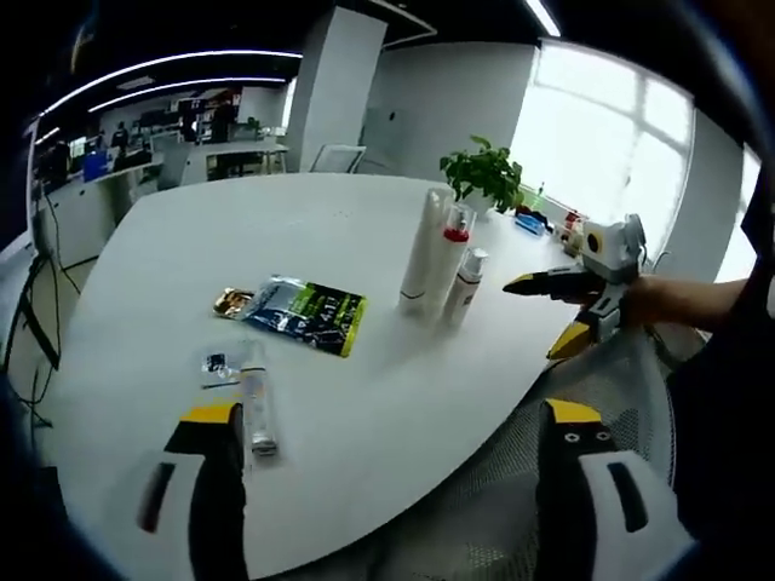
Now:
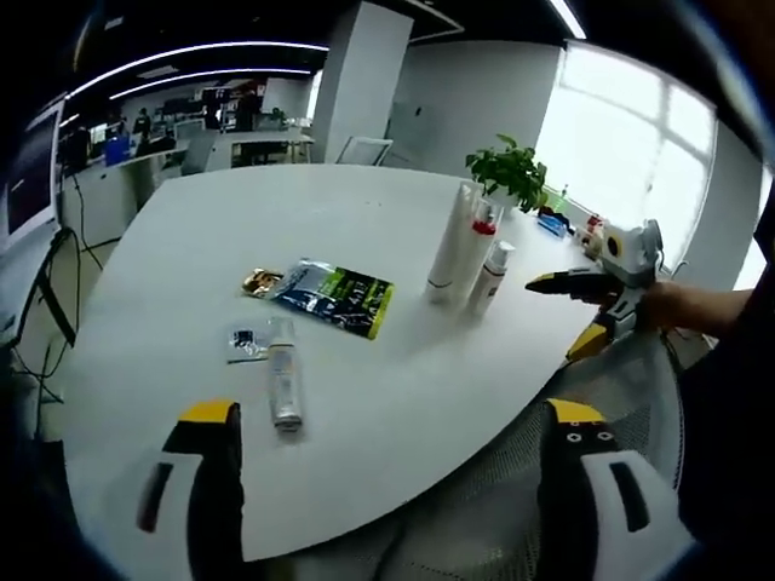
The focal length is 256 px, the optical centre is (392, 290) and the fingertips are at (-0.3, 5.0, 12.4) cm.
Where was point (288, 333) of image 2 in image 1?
[259, 355]
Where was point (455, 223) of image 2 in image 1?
[426, 231]
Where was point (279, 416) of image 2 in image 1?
[253, 442]
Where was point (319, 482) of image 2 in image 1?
[300, 504]
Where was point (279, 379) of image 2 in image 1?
[252, 403]
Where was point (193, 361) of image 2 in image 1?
[169, 386]
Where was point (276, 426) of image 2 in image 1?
[253, 451]
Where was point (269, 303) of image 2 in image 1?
[240, 323]
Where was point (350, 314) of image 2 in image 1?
[322, 331]
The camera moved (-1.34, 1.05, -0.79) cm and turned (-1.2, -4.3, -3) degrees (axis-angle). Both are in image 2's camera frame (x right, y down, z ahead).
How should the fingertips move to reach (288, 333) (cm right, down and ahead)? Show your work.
In image 1: (259, 355)
Lens distortion: too large to triangulate
Depth ≈ 25.6 cm
Right of the camera ≈ -11.1 cm
Down from the camera ≈ 4.6 cm
Offset = (right, down, depth) - fingertips = (-11.1, 4.6, 25.6) - (-0.3, 5.0, 12.4) = (-10.8, -0.4, 13.2) cm
If I closed now, would that point be between the fingertips? no
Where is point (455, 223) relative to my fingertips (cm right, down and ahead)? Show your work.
In image 1: (426, 231)
Lens distortion: small
With the camera's turn undone = (426, 231) rotated by (1.2, 4.3, 3) degrees = (449, 227)
Disparity in x = 449 - 455 = -6 px, too small to triangulate
Depth ≈ 31.3 cm
Right of the camera ≈ 8.1 cm
Down from the camera ≈ -8.6 cm
Offset = (right, down, depth) - fingertips = (8.1, -8.6, 31.3) - (-0.3, 5.0, 12.4) = (8.4, -13.6, 18.9) cm
If I closed now, would that point be between the fingertips? no
